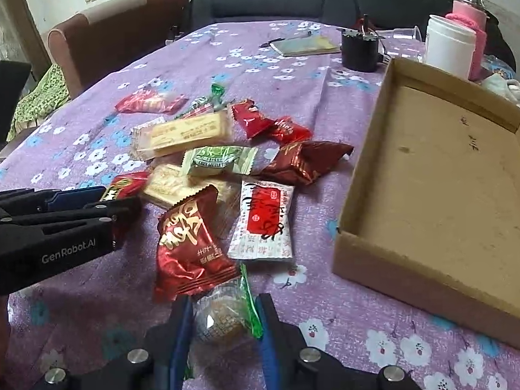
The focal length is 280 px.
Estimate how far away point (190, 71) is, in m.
0.39
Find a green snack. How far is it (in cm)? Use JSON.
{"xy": [222, 157], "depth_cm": 19.6}
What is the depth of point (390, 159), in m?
0.20
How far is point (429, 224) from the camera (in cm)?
15.6
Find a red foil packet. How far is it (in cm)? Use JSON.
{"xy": [192, 262], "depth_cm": 15.5}
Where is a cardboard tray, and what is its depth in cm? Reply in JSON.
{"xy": [456, 223], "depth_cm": 15.0}
